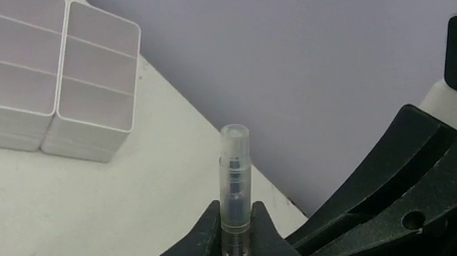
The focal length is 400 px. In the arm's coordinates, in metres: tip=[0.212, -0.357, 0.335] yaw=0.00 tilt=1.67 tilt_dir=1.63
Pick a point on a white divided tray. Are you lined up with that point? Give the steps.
White divided tray: at (92, 124)
Spot straight below the gripper: below the picture
Gap right in the picture: about -0.065 m
Gap up in the picture: about 0.296 m
Picture right, in the arm's axes = (cos(yaw), sin(yaw)) = (cos(0.00), sin(0.00)) = (1.000, 0.000)
Picture up, in the arm's axes = (-sin(yaw), cos(yaw)) = (0.000, 1.000)
Move = gap right * picture right + gap up * picture up = -0.065 * (1.000, 0.000) + 0.296 * (0.000, 1.000) = (-0.065, 0.296) m
Goal = tip + move = (0.212, -0.357) + (-0.065, 0.296) = (0.147, -0.061) m
Length of the move = sqrt((-0.065)^2 + 0.296^2) = 0.303 m
Lined up (within 0.02 m)? 0.303 >= 0.02, so no
